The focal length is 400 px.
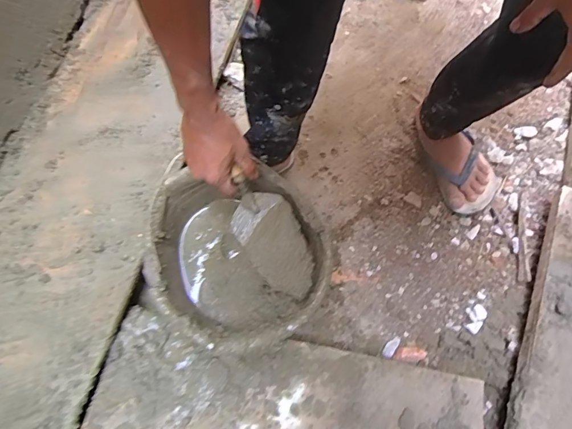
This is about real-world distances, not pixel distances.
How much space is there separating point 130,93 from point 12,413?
621 millimetres

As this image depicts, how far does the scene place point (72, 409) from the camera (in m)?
0.637

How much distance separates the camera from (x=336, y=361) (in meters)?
0.719

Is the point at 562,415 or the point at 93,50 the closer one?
the point at 562,415

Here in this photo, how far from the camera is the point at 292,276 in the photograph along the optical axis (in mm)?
583

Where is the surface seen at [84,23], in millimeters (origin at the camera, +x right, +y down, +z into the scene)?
(-459, -435, 912)

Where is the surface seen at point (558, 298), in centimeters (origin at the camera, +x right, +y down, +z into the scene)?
(47.0, 14.4, 69.2)

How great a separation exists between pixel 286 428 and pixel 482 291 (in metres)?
0.453

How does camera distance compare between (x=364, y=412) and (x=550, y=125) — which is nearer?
(x=364, y=412)

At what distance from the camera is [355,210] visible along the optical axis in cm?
86.9

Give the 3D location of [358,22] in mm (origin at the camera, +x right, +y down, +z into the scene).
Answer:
(176, -468, 979)

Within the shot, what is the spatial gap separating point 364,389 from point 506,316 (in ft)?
1.018

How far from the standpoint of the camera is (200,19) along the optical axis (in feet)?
1.387

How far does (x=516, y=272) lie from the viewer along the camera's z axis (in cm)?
78.3

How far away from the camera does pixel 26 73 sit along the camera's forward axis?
804 mm

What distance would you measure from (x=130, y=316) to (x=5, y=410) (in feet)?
0.749

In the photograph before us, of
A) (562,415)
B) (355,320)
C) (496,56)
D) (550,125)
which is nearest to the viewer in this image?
(496,56)

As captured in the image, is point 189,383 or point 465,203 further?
point 465,203

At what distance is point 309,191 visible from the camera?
0.879 meters

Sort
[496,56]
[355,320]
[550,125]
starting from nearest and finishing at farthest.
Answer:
[496,56] < [355,320] < [550,125]

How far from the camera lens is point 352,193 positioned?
88.2 centimetres

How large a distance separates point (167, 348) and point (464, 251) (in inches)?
23.96

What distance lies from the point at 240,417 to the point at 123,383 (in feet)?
0.686
